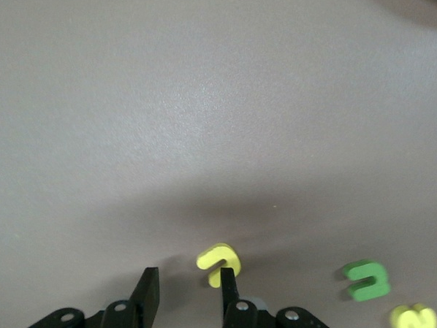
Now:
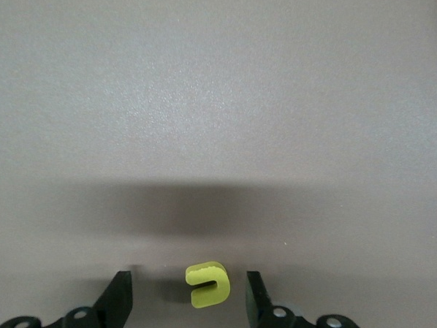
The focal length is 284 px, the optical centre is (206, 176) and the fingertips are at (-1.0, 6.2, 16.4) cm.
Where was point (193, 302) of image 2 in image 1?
[211, 282]
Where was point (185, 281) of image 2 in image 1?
[199, 266]
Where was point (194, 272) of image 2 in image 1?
[203, 257]
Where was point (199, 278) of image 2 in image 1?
[208, 261]
